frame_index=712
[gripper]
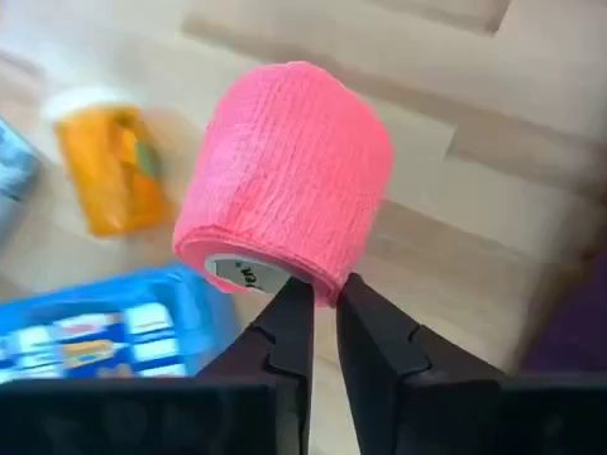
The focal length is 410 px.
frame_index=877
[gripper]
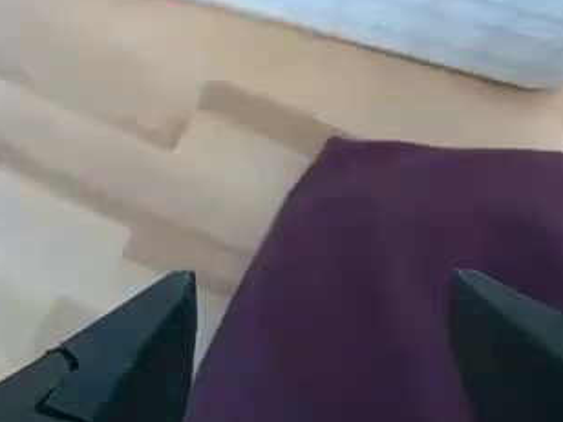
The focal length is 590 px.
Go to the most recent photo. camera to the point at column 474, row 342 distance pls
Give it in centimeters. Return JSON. {"value_cm": 10.0}
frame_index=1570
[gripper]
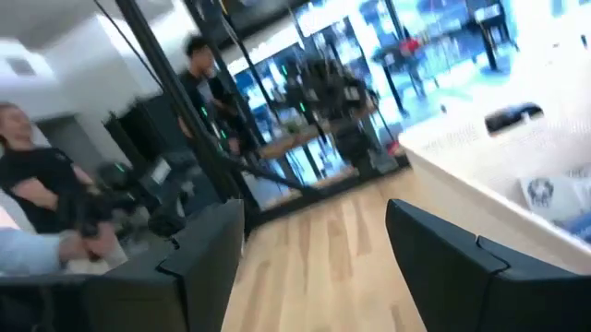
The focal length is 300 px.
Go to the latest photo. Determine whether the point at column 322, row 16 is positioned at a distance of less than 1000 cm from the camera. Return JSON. {"value": true}
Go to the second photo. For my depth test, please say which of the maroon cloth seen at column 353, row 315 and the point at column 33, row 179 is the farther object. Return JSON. {"value": "point at column 33, row 179"}
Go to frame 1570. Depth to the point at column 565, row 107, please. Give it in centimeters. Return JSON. {"value_cm": 35.7}
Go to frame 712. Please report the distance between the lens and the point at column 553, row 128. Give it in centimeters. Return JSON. {"value_cm": 18.3}
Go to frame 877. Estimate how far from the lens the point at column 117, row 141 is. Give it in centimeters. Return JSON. {"value_cm": 30.3}
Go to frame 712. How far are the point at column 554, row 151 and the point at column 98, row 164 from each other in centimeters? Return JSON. {"value_cm": 21.4}
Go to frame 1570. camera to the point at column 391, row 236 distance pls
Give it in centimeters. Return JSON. {"value_cm": 11.2}
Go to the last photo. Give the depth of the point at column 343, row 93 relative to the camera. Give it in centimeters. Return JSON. {"value_cm": 57.8}
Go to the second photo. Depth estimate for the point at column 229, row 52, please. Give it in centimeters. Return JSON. {"value_cm": 30.8}
